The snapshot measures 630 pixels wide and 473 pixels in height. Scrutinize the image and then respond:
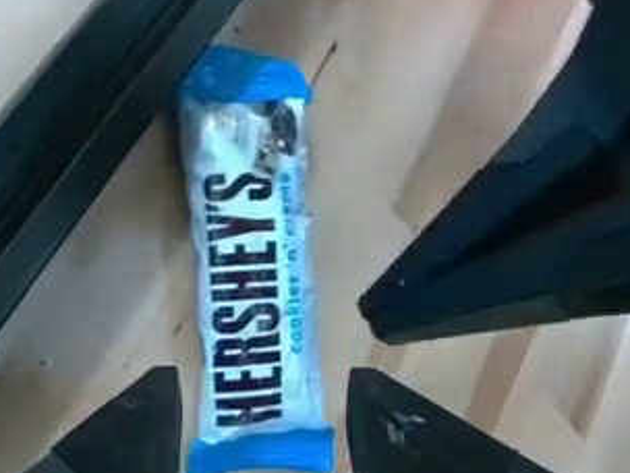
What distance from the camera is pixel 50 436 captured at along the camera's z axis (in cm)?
11.8

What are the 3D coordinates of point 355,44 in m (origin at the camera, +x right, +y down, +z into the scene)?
(0.009, -0.048, 0.176)

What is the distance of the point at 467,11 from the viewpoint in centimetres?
20.7

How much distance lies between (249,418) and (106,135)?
0.065m

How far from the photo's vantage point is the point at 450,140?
19.8 cm

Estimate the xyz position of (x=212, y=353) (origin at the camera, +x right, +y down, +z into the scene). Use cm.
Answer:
(-2.1, 2.4, 13.6)

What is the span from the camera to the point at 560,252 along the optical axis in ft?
0.389

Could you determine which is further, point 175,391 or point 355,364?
point 355,364

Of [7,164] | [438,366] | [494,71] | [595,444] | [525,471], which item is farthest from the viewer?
[595,444]

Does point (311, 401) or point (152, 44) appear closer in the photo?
point (152, 44)

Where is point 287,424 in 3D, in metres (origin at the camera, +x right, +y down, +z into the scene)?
(-0.006, 0.040, 0.140)

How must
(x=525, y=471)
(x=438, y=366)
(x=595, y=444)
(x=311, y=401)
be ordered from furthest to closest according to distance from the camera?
(x=595, y=444) > (x=438, y=366) > (x=311, y=401) > (x=525, y=471)

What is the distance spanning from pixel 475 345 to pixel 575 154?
0.297 ft

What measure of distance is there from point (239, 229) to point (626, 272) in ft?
0.224

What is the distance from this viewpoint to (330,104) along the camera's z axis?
17.0cm

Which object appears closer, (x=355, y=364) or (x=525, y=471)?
(x=525, y=471)

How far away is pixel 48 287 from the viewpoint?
120 mm

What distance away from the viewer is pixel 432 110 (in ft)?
0.635

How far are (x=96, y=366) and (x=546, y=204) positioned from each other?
0.286ft

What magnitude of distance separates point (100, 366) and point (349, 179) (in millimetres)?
78

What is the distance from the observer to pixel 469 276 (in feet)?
0.412

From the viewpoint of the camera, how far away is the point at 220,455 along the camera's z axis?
0.449ft
